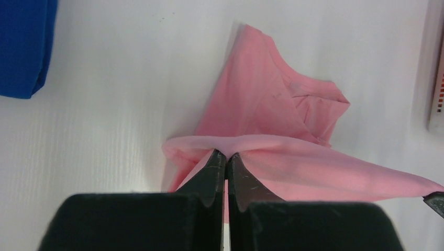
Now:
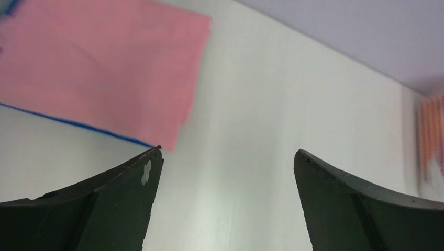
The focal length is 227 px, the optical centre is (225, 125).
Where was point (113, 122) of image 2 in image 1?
out of view
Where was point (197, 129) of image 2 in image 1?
[105, 60]
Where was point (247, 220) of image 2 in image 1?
hidden
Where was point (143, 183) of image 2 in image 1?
on the gripper
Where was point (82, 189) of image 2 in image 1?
on the gripper
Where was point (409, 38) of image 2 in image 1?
out of view
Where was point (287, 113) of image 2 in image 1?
[256, 25]
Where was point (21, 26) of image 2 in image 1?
out of view
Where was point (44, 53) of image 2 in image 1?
out of view
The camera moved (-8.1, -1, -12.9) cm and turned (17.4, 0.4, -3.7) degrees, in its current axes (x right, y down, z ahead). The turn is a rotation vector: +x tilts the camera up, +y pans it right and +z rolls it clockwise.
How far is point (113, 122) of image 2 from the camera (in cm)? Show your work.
Same point in image 1: out of view, so can't triangulate
Depth ≈ 31.8 cm
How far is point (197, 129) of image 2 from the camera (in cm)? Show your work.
Same point in image 1: (105, 60)
Lens distortion: small
Without the rotation = (105, 60) rotated by (-17.4, -0.4, 3.7) degrees = (110, 123)
Disparity in x = 110 - 197 = -87 px
Pixels from centre = 110 - 225 = -115 px
Depth = (focal length × move right - pixels from centre × move ahead) / disparity = (227 × (-8.1) - (-115) × (-12.9)) / (-87) = (-1838.7 - 1483.5) / (-87) = -3322.2 / (-87) = 38.2 cm
